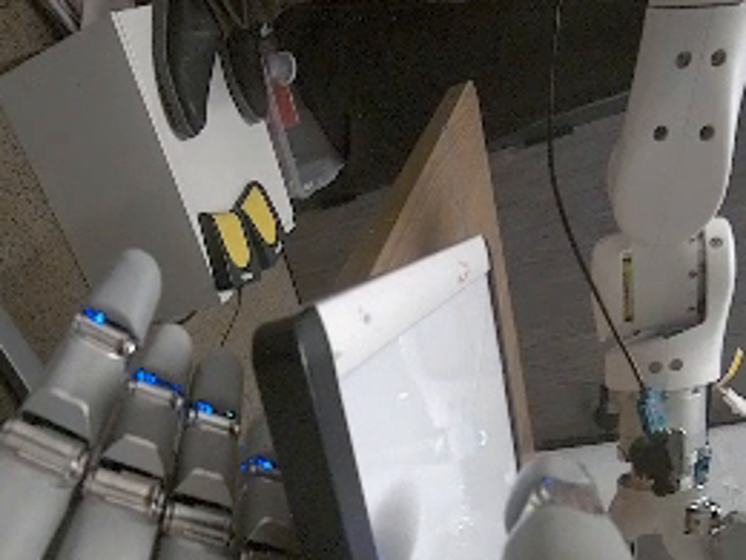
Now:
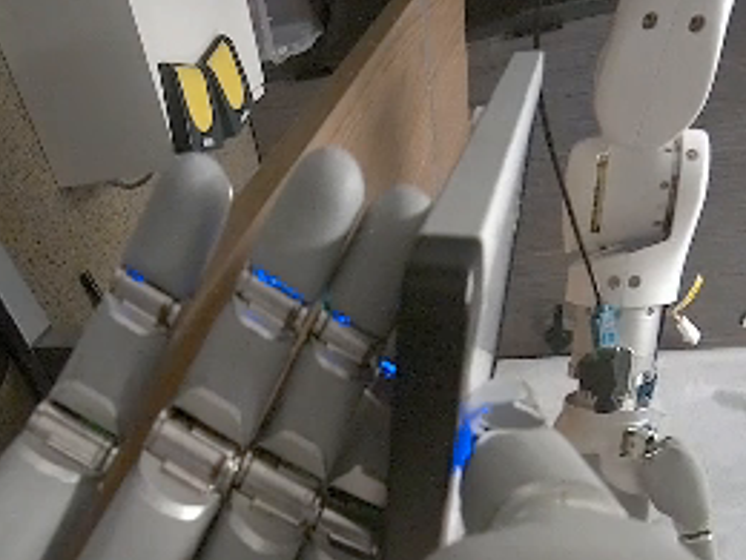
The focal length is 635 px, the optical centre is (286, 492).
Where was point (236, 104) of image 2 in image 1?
[270, 239]
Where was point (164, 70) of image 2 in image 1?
[203, 219]
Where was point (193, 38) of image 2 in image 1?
[228, 188]
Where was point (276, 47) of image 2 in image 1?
[303, 183]
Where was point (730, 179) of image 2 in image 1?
out of view
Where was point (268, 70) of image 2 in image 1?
[296, 205]
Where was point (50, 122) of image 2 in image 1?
[101, 276]
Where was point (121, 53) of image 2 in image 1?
[164, 209]
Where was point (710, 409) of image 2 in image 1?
out of view
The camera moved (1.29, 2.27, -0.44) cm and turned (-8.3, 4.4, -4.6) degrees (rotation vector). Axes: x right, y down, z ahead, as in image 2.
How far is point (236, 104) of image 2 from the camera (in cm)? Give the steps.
In image 1: (270, 239)
Lens distortion: small, but non-square pixels can throw off triangulation
Depth by eye ≈ 131.7 cm
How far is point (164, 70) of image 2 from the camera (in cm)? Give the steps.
In image 1: (203, 219)
Lens distortion: small, but non-square pixels can throw off triangulation
Depth by eye ≈ 115.4 cm
